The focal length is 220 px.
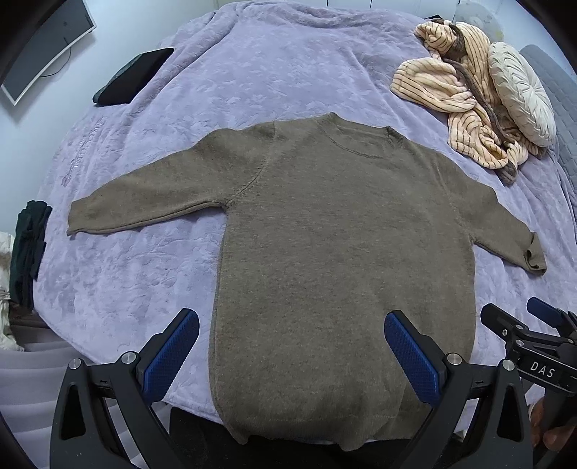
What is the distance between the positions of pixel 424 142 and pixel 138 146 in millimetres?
618

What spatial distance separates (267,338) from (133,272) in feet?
0.769

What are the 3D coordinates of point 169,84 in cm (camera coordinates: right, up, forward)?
(-33.3, 44.6, 42.6)

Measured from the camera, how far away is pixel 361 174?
0.347 meters

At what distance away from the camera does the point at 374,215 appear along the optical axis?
32.1 cm

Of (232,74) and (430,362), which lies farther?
(232,74)

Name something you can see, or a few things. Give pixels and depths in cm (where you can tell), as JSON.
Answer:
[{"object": "monitor", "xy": [43, 43]}, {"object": "brown knit sweater", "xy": [343, 235], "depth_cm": 30.9}, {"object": "striped beige garment", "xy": [458, 94]}, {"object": "round cream cushion", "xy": [523, 94]}, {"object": "lilac bedspread", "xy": [252, 72], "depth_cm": 43.5}]

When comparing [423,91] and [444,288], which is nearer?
[444,288]

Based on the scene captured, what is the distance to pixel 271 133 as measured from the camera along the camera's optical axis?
1.194 feet

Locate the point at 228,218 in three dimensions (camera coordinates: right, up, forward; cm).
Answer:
(-9.1, 4.1, 31.9)

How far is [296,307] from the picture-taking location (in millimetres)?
272

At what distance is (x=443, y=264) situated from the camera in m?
0.297

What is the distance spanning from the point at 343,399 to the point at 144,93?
0.782 m

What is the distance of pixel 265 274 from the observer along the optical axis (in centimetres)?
28.7

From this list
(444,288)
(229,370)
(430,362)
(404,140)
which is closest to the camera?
(430,362)

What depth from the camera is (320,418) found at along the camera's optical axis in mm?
216

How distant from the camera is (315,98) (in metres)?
0.403

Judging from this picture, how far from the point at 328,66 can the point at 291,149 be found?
1.116 ft
